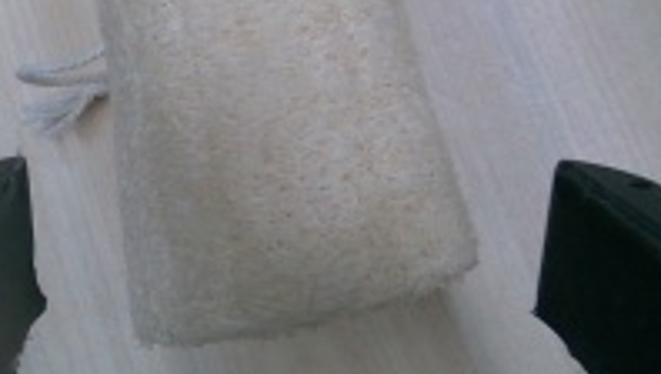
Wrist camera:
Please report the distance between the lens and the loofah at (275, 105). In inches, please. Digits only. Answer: 4.6
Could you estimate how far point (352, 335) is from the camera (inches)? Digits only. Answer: 6.9
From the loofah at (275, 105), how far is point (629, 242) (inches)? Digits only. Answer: 2.2
